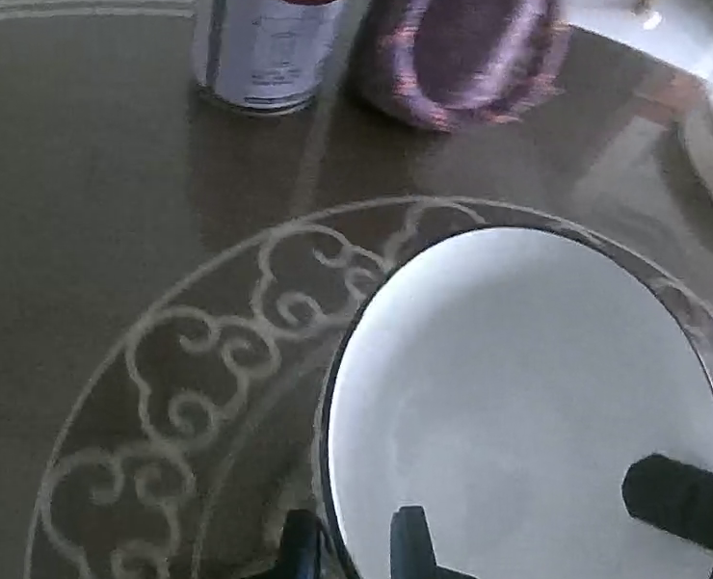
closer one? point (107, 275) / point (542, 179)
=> point (107, 275)
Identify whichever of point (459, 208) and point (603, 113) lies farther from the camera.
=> point (603, 113)
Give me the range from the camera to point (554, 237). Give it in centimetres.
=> 15.3
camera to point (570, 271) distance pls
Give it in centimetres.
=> 15.4
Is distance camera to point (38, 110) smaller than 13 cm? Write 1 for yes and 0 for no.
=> 0
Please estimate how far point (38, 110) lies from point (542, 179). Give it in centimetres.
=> 24.7
